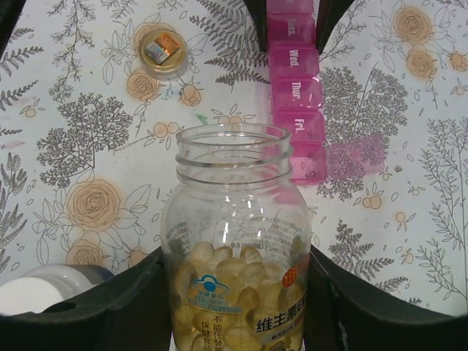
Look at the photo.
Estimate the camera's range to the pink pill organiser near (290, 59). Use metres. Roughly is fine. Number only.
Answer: 0.26
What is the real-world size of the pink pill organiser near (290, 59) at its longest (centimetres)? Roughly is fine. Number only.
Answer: 4
